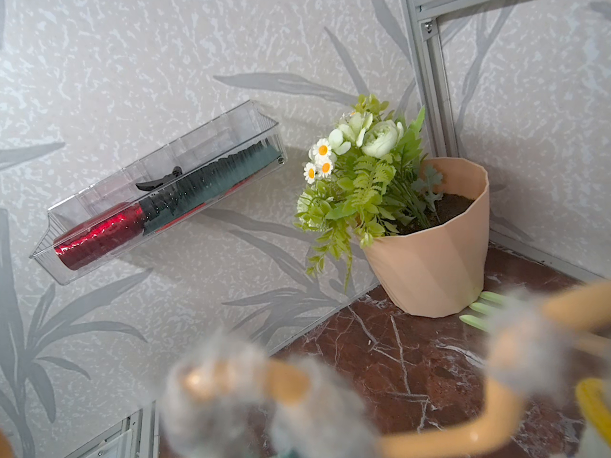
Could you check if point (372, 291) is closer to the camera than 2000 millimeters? Yep.
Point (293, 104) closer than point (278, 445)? Nope.
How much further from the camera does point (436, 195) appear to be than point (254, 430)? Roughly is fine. Point (436, 195) sits deeper in the scene than point (254, 430), by 423 millimeters.
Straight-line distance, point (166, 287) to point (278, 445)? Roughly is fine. The vector from point (166, 287) to point (278, 445) has a length of 564 millimeters.
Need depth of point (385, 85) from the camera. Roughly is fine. Judging by eye, point (385, 85) is 589 millimeters from the camera.
